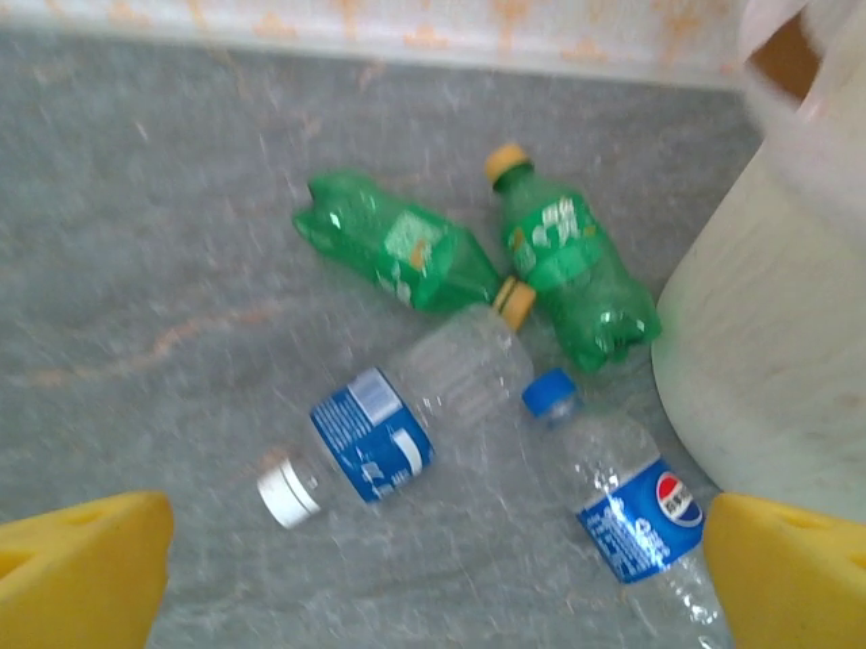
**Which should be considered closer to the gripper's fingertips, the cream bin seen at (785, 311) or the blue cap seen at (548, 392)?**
the cream bin

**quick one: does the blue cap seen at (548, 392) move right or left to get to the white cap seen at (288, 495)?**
left

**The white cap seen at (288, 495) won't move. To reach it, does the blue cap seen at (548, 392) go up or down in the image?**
down

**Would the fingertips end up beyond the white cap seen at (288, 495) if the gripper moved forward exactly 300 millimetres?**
yep

